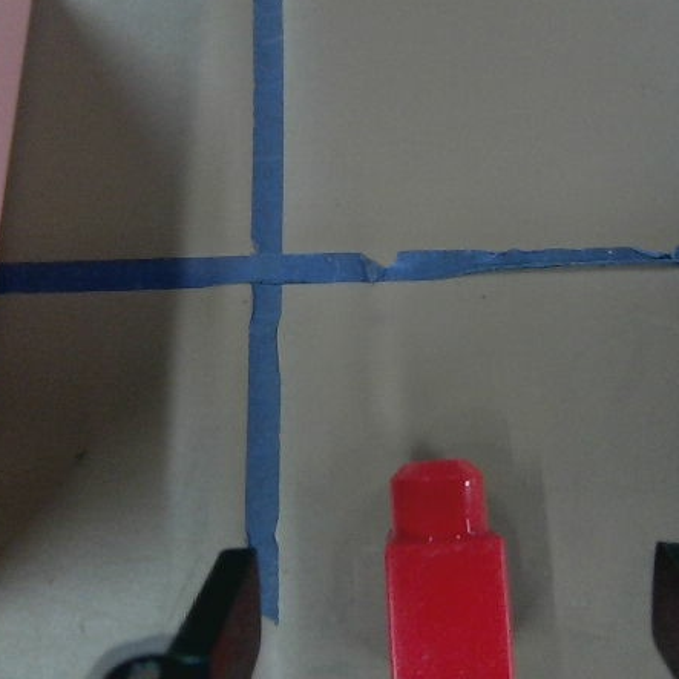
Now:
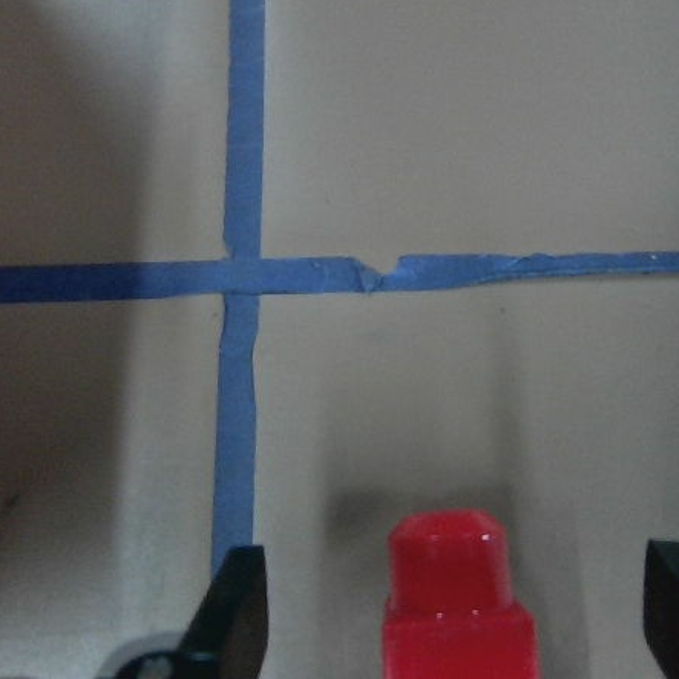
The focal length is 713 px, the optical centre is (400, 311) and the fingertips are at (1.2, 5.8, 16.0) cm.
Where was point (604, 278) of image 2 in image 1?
[568, 270]
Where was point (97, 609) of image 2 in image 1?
[153, 541]
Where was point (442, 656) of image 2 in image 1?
[431, 571]
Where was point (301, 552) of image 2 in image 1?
[318, 495]
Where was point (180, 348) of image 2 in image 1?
[216, 330]
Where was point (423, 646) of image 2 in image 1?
[417, 563]
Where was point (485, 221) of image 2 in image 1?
[469, 222]
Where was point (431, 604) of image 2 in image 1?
[423, 530]
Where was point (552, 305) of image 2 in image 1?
[525, 293]
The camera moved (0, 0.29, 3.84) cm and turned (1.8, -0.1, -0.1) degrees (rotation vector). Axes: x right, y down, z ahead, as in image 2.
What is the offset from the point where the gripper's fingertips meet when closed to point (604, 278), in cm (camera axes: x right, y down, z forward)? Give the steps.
Match in image 1: (568, 270)
Lens distortion: small
Without the rotation = (568, 270) rotated by (-1.8, 0.1, 0.1) degrees = (569, 293)
Disparity in x = 569 - 604 = -35 px
Pixels from centre = 569 - 400 = 169 px
Depth = (focal length · move right - pixels from centre · move ahead) / disparity = (713 · 0 - 169 · 3.84) / (-35) = (0 - 648.96) / (-35) = -648.96 / (-35) = 18.5 cm
Right of the camera = (x - centre x) · depth / focal length = (604 - 400) · 18.5 / 713 = 5.3 cm
Down from the camera = (y - centre y) · depth / focal length = (278 - 311) · 18.5 / 713 = -0.9 cm
From the fingertips = (right, down, depth) - fingertips = (5.3, -0.9, 18.5) - (1.2, 5.8, 16.0) = (4.1, -6.7, 2.5) cm
Is that point where the fingertips would close? no
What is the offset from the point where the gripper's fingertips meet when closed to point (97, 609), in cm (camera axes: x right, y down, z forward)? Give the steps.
Match in image 1: (153, 541)
Lens distortion: small
Without the rotation = (153, 541) rotated by (-1.8, 0.1, 0.1) degrees = (151, 565)
Disparity in x = 151 - 97 = 54 px
Pixels from centre = 151 - 400 = -249 px
Depth = (focal length · move right - pixels from centre · move ahead) / disparity = (713 · 0 - (-249) · 3.84) / 54 = (0 - (-956.16)) / 54 = 956.16 / 54 = 17.7 cm
Right of the camera = (x - centre x) · depth / focal length = (97 - 400) · 17.7 / 713 = -7.5 cm
Down from the camera = (y - centre y) · depth / focal length = (609 - 311) · 17.7 / 713 = 7.4 cm
From the fingertips = (right, down, depth) - fingertips = (-7.5, 7.4, 17.7) - (1.2, 5.8, 16.0) = (-8.7, 1.6, 1.7) cm
Is that point where the fingertips would close? no
